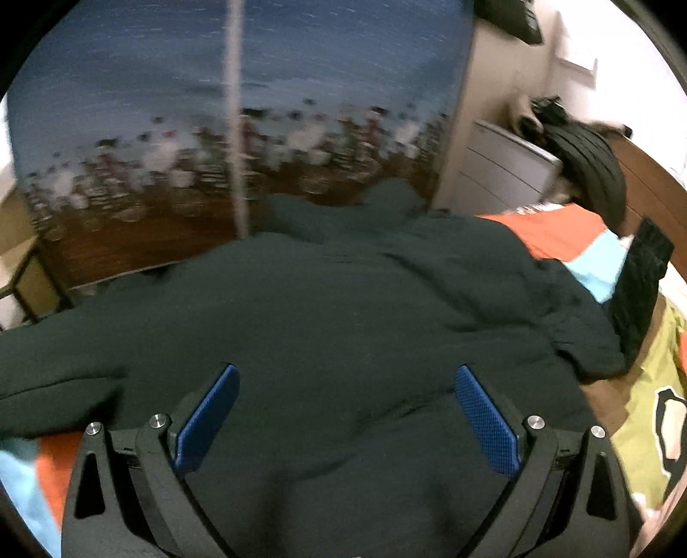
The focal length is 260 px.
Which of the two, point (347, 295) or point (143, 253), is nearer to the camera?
point (347, 295)

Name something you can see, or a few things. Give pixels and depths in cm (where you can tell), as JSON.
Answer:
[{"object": "blue curtain", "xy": [258, 129], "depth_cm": 52.1}, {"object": "dark green padded jacket", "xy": [344, 309], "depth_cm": 24.3}, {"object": "wooden headboard", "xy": [644, 180]}, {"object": "bedspread", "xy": [644, 408]}]

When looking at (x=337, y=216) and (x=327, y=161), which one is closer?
(x=337, y=216)

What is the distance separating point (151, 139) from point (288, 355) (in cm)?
60.7

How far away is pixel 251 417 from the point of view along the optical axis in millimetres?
171

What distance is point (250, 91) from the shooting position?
0.446 metres

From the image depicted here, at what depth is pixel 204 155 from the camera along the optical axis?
50.8 cm

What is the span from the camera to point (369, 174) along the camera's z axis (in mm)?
782

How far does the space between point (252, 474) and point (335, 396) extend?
0.089 m

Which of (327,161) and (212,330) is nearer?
(212,330)

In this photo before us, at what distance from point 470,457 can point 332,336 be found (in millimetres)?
157

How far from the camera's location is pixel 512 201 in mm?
828

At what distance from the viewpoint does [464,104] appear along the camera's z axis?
2.517ft

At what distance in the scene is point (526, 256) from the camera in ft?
0.973

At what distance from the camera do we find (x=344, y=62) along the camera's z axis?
1.573 feet

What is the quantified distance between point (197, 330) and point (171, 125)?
537mm

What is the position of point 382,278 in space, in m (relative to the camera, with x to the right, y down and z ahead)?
(0.040, -0.012, 0.275)

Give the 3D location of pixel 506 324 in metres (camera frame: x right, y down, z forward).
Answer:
(0.179, 0.038, 0.252)
